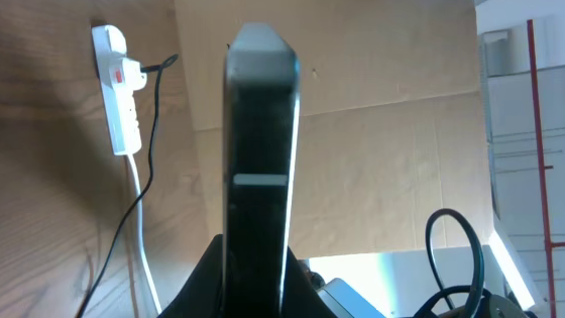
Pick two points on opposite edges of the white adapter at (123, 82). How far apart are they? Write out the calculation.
Physical size ≈ 20.6 cm
Endpoints: (113, 26), (136, 152)
Apparent size = sqrt((136 - 113)^2 + (152 - 26)^2) = 128 px
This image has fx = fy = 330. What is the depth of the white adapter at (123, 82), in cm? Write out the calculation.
Depth = focal length * physical size / apparent size = 330 * 20.6 / 128 = 53.1 cm
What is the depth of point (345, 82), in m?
0.899
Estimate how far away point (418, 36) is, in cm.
85.7
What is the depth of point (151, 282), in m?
0.580
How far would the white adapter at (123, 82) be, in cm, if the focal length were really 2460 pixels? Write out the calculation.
Depth = focal length * physical size / apparent size = 2460 * 20.6 / 128 = 395.9 cm
